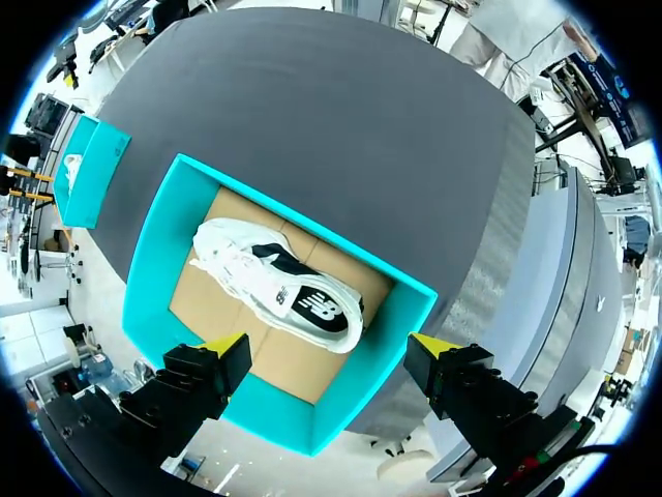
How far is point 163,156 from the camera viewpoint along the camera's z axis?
14.31 inches

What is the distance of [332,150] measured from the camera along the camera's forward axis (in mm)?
360

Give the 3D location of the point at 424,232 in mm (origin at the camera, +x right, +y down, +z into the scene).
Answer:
(168, -37, 359)

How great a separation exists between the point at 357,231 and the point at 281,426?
1.130ft

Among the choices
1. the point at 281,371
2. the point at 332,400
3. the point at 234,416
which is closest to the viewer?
the point at 234,416

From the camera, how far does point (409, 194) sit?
0.359 meters

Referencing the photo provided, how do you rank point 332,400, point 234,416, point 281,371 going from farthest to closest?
point 281,371 > point 332,400 > point 234,416

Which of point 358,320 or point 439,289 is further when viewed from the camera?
point 439,289

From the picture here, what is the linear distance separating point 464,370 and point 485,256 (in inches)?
15.63

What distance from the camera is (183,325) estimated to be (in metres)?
0.351

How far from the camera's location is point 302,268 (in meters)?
0.280

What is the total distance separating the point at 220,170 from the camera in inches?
14.26

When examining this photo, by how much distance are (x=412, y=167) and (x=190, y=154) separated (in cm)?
45.0

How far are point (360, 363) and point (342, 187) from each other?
28.6 centimetres

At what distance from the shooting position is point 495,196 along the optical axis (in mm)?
358

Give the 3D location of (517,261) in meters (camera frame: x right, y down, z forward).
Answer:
(0.427, 0.017, 0.360)

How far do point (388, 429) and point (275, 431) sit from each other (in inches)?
10.81

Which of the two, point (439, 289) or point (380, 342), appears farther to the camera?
point (439, 289)

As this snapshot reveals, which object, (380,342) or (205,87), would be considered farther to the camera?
(205,87)

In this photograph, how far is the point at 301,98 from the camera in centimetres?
36.1

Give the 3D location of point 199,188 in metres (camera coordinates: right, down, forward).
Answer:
(-0.212, -0.105, 0.299)

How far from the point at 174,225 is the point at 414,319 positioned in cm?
36.8

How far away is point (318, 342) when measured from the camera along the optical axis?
0.263m
